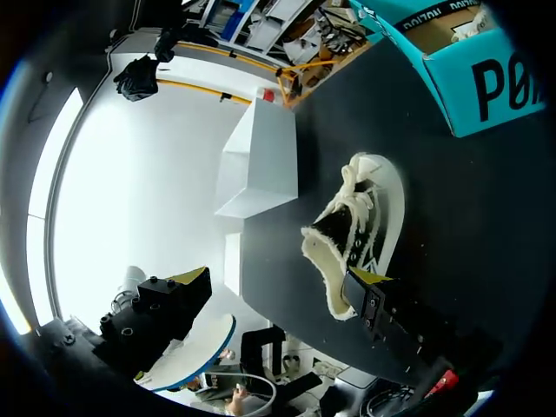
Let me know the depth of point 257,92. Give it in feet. 6.2
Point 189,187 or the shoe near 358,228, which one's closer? shoe near 358,228
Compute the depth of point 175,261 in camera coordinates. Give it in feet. 4.2
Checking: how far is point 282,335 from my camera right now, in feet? 4.5
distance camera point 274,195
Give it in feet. 1.5
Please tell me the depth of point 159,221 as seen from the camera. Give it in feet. 4.2
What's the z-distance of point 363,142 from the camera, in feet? 1.0
